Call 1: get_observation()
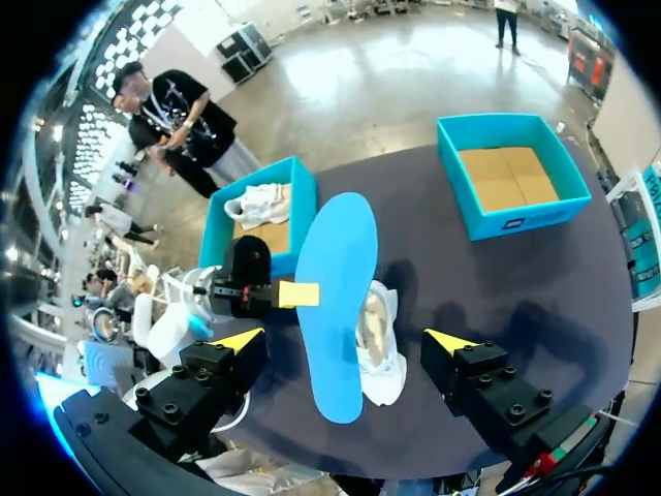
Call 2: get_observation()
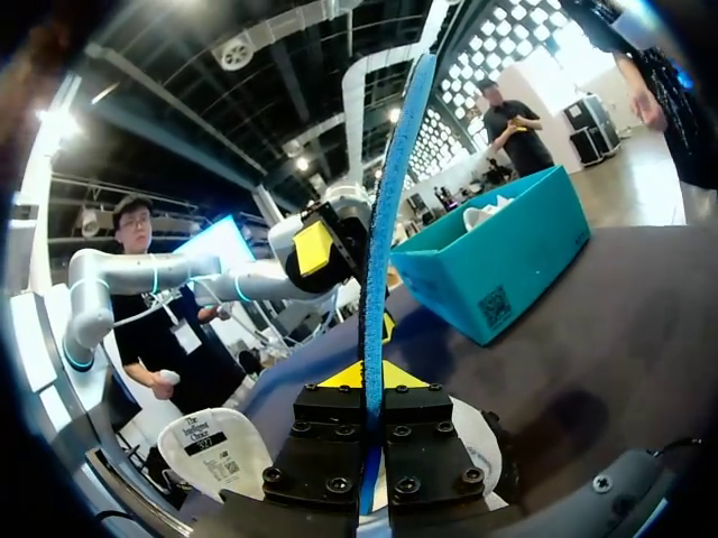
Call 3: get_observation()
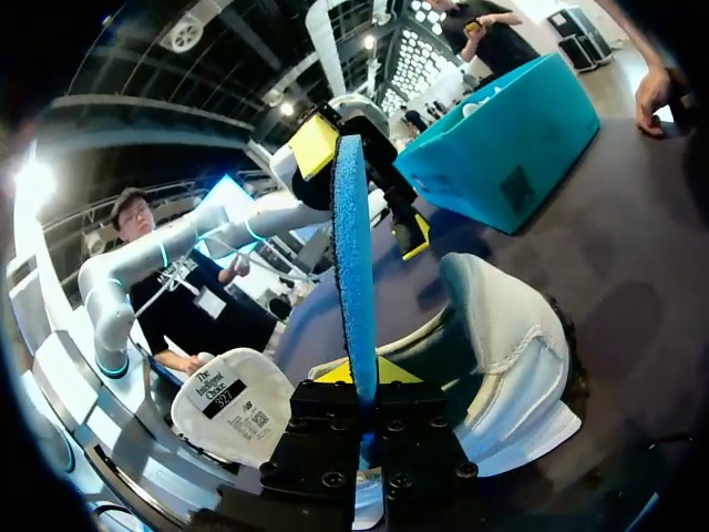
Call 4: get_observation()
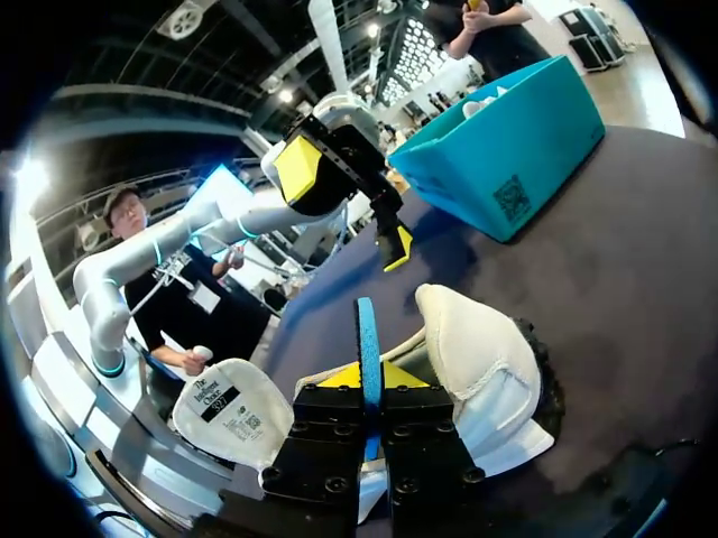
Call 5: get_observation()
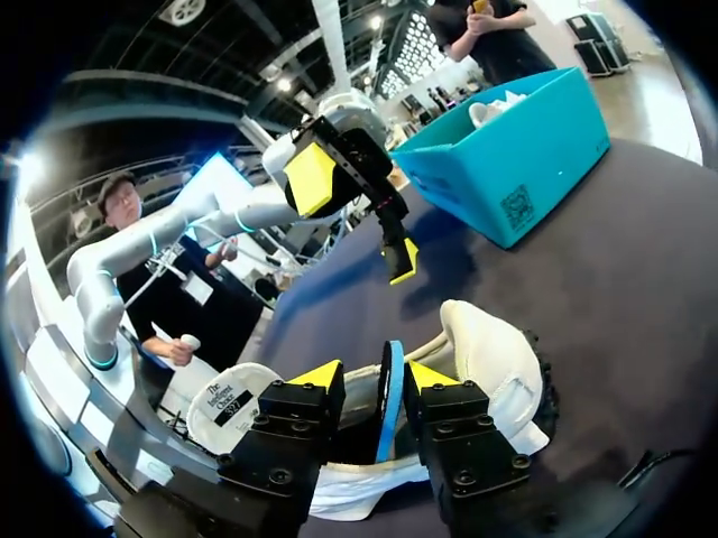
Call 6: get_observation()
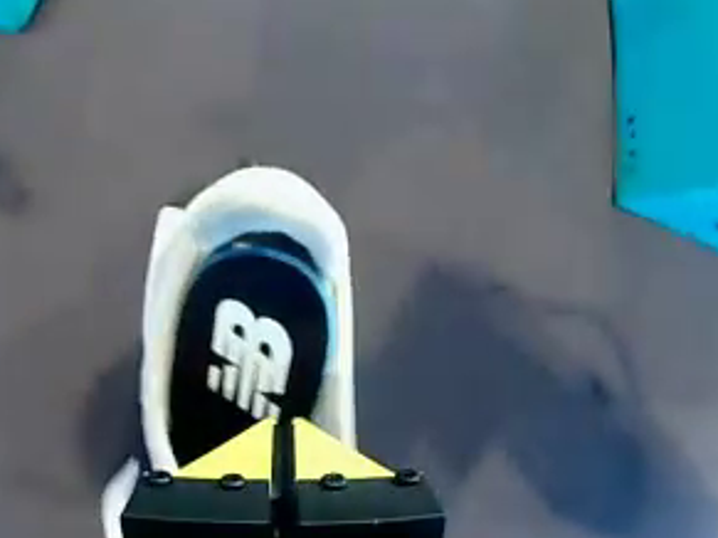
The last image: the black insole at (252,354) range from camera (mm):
187
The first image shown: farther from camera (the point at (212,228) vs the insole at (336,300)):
point at (212,228)
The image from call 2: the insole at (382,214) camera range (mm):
70
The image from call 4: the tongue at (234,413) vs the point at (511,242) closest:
tongue at (234,413)
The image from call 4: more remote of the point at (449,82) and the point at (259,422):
point at (449,82)
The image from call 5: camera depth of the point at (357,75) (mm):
5220
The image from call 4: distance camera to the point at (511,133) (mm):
188
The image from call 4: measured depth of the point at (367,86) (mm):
5572
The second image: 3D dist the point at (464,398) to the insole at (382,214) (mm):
233
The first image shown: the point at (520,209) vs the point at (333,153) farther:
point at (333,153)
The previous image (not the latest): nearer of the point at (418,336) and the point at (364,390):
point at (364,390)
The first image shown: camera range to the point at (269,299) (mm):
223
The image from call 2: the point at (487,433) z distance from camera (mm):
97
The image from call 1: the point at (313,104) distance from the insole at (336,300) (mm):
2728
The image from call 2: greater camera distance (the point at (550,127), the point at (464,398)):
point at (550,127)
